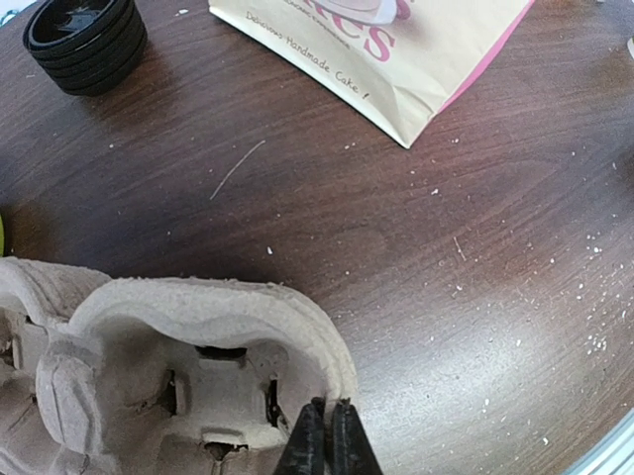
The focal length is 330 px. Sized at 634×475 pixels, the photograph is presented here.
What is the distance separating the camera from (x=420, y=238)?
22.1 centimetres

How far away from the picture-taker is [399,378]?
20.9 centimetres

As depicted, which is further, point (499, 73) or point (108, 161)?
point (499, 73)

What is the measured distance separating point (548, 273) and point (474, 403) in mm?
118

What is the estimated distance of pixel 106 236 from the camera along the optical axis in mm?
205

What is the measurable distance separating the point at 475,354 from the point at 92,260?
11.23 inches

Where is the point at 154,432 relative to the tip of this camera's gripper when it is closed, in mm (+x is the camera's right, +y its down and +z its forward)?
(-82, 35, 32)

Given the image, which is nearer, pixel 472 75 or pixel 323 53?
pixel 472 75

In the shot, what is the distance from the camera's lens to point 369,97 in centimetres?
21.1

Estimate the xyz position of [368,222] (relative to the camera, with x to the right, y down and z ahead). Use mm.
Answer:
(28, -17, 220)

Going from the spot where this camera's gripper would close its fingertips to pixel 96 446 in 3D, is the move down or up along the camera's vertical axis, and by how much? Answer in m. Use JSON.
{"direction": "down", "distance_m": 0.021}

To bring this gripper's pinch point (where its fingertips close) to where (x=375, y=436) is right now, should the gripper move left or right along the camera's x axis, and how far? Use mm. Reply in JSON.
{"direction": "right", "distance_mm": 33}

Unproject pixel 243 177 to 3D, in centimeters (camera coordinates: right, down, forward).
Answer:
(-5.6, -4.7, 21.8)

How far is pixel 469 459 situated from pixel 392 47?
0.284 meters

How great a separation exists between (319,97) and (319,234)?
10.3cm

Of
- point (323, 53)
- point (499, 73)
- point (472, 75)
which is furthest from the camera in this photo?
point (499, 73)

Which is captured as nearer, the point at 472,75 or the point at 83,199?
the point at 472,75

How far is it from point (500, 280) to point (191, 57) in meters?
0.298

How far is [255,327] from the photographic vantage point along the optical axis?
96 millimetres

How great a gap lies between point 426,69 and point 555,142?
18.0cm

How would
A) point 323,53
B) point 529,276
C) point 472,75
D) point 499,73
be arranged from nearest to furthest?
point 472,75
point 323,53
point 529,276
point 499,73

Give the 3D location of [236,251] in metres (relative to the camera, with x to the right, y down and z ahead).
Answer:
(-0.059, 0.003, 0.211)

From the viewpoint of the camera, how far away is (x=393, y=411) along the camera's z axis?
20.5 centimetres

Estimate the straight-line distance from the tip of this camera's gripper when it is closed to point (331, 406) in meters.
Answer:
0.010

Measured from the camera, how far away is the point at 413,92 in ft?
0.562

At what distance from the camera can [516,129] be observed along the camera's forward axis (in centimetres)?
24.0

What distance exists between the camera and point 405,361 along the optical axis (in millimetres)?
210
